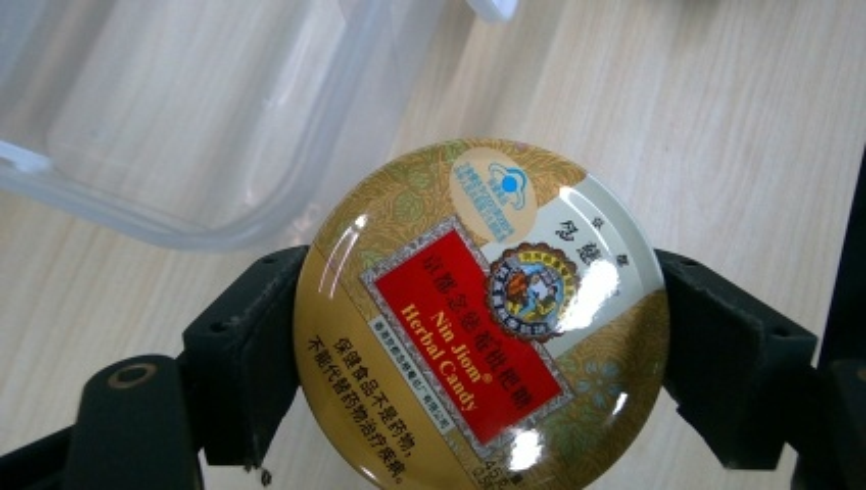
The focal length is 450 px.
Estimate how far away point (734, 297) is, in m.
0.075
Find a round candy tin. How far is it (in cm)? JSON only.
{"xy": [483, 301], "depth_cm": 7.8}
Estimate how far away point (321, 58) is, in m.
0.237
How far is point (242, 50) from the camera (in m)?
0.239
